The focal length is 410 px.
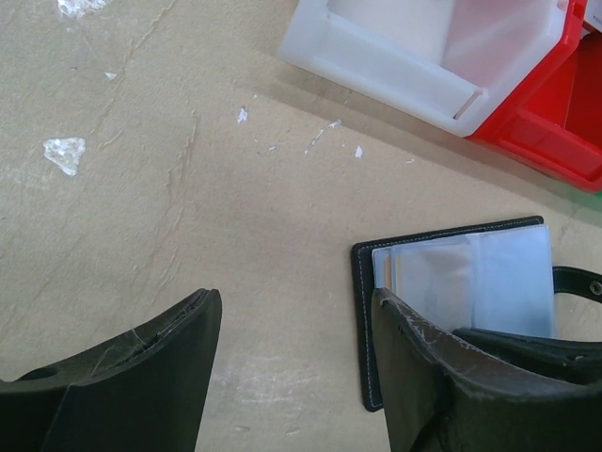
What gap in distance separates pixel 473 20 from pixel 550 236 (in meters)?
0.169

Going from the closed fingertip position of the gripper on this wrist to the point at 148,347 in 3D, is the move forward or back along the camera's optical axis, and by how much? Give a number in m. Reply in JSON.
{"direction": "back", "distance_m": 0.059}

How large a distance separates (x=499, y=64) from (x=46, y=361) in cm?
26.4

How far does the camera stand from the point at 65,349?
18.8 cm

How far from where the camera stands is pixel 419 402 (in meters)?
0.084

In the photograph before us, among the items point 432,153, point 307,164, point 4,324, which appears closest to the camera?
point 4,324

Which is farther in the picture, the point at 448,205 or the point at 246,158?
the point at 448,205

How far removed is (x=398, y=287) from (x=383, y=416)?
8.3 centimetres

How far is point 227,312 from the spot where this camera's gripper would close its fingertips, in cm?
7.8

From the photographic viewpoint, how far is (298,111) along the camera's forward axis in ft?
0.738

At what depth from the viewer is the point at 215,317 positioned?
0.140m

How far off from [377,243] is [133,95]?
0.153m

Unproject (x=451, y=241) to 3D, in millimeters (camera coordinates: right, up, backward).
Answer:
(98, -10, -259)

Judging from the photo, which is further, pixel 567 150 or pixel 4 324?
pixel 567 150

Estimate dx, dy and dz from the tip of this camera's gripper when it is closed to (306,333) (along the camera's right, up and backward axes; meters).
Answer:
(0.005, -0.035, -0.082)

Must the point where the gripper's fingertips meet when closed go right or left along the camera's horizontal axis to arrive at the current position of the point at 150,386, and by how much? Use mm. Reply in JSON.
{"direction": "left", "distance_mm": 29}

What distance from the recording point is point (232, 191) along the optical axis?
0.213 m

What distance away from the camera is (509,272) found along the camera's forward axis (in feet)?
0.889

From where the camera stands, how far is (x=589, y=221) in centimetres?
31.5

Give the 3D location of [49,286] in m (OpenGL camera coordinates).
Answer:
(-0.114, -0.027, -0.185)

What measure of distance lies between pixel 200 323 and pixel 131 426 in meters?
0.046

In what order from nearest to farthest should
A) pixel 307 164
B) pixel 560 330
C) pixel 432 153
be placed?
pixel 307 164 → pixel 432 153 → pixel 560 330

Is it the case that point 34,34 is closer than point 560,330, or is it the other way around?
point 34,34

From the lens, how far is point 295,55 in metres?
0.191

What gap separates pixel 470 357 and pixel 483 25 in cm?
21.5

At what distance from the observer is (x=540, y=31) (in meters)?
0.188

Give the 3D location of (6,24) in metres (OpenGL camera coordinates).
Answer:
(-0.126, 0.086, -0.177)
